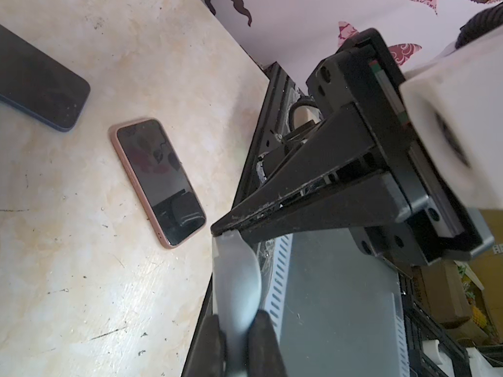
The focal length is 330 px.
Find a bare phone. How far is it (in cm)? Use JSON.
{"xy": [155, 171], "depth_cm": 40.5}
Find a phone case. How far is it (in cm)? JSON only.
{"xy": [113, 131], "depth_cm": 39.8}
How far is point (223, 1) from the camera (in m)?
0.74
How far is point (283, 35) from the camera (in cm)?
75.4
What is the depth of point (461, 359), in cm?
83.2
